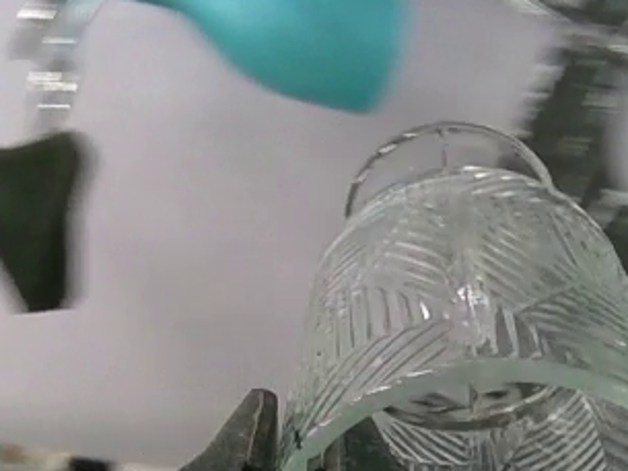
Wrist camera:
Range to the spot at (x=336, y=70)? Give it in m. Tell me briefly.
Close to 0.446 meters.
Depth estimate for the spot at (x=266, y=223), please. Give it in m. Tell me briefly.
It's roughly 0.684 meters from the lens.
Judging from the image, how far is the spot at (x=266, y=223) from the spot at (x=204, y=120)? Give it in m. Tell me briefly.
Best guess: 0.101 meters.
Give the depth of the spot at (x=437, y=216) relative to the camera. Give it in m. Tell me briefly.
I'd estimate 0.142 meters.
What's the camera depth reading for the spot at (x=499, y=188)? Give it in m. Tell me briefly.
Roughly 0.149 meters from the viewpoint.
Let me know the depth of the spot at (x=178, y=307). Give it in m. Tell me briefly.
Around 0.707 meters.
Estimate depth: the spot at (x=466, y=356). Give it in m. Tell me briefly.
0.109 meters from the camera.
